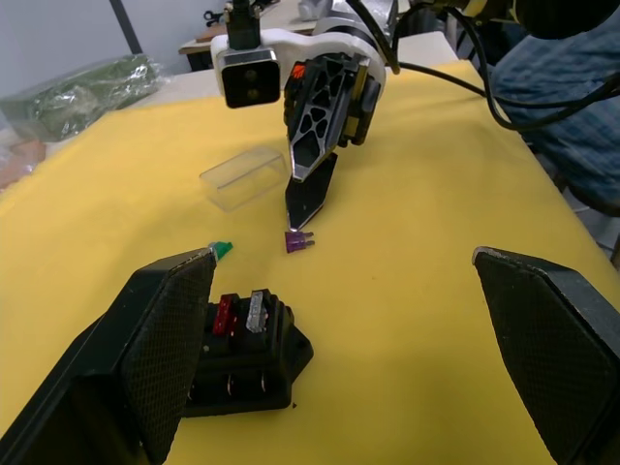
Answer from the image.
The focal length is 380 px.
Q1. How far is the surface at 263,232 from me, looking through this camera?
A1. 0.268 m

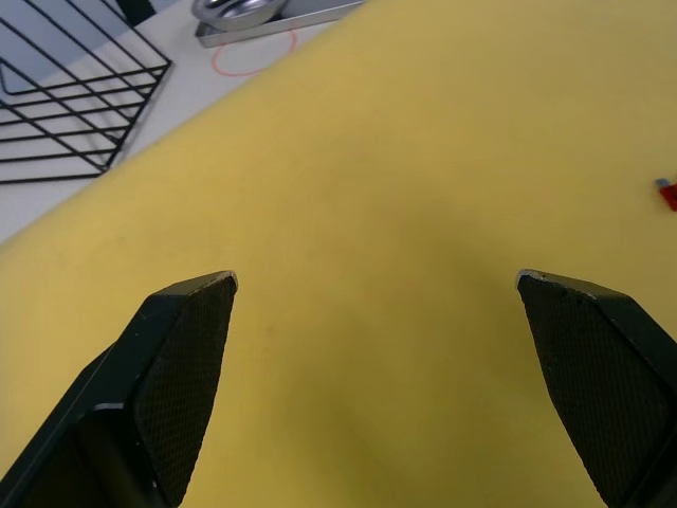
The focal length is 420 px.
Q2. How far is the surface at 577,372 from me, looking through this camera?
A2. 0.078 m

